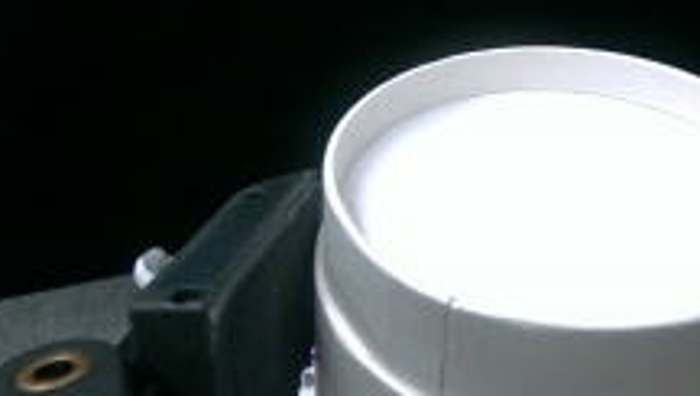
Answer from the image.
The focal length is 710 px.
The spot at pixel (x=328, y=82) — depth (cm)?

125.4 cm

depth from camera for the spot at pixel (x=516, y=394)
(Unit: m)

0.066 m

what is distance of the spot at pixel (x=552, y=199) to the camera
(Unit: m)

0.082 m

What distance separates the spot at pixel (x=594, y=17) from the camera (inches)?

50.0 in

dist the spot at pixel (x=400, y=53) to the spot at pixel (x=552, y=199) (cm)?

119.4 cm

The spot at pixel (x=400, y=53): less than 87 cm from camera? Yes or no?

no

